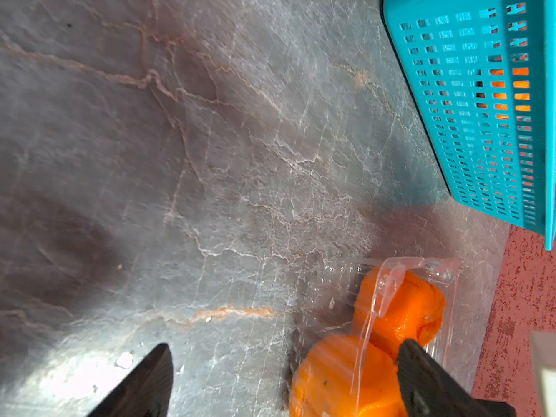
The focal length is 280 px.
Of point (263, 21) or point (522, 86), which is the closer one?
point (263, 21)

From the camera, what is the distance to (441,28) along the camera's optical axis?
0.183 meters

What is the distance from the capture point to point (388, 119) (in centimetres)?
24.0

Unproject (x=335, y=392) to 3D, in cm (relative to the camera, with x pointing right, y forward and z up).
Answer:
(3.4, 16.7, -10.0)

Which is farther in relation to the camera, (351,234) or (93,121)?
(351,234)

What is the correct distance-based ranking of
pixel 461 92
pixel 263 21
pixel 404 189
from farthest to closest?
pixel 404 189, pixel 461 92, pixel 263 21

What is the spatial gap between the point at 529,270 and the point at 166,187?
92.2 cm

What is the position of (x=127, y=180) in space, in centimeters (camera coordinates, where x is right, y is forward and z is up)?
(-5.9, 11.3, 1.1)

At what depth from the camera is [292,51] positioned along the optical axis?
15.8 cm

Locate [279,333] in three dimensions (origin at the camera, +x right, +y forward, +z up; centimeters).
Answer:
(0.1, 18.4, -7.5)

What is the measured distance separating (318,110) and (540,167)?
197 millimetres

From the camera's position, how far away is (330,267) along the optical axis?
21.1 cm

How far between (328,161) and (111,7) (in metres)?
0.138

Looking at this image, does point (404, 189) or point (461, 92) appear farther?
point (404, 189)

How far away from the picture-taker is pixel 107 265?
113 mm

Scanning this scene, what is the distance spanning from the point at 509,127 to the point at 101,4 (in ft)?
0.888

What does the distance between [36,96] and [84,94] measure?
13mm

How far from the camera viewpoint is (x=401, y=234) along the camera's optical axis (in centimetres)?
28.8

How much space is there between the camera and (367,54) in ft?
0.679

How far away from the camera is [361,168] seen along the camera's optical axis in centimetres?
22.2

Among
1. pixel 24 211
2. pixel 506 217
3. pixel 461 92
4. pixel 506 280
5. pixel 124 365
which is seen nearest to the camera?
pixel 24 211

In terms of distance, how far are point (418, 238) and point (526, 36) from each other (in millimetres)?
210

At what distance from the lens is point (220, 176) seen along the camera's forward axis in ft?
0.458
